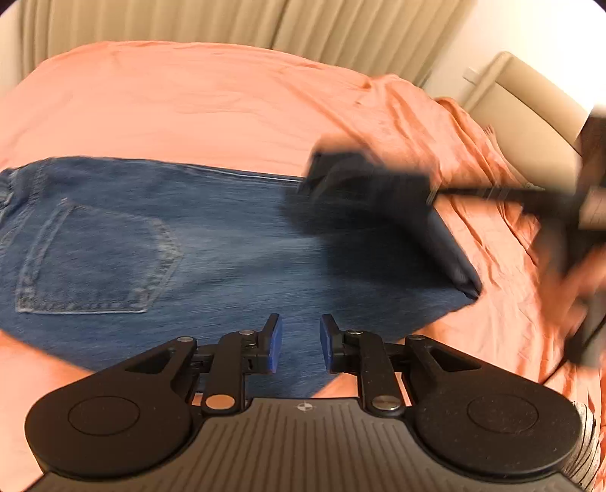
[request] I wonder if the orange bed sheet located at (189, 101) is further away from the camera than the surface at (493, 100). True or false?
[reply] false
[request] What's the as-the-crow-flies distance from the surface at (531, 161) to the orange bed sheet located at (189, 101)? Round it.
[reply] 158 cm
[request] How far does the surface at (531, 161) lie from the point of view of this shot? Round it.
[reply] 108 cm
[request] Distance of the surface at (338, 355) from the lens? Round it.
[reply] 10 cm
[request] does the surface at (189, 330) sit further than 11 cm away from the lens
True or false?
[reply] true
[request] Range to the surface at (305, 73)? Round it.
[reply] 74 cm
